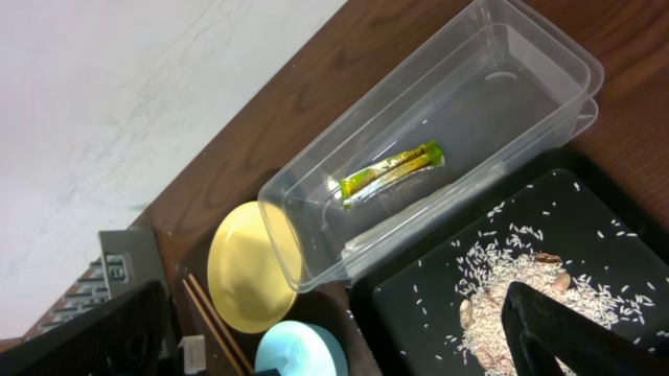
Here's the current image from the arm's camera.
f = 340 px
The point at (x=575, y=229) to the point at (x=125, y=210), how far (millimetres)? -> It's about 743 millimeters.
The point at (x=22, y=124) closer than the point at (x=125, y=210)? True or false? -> true
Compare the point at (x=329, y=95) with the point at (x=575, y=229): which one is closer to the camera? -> The point at (x=575, y=229).
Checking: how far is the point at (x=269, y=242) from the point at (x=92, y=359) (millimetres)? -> My estimate is 434 millimeters.
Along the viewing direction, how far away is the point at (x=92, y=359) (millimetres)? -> It's 71 millimeters away.
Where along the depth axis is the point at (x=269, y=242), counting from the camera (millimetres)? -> It's roughly 501 millimeters from the lens.
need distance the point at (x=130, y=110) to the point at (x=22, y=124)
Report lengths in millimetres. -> I get 133 millimeters.
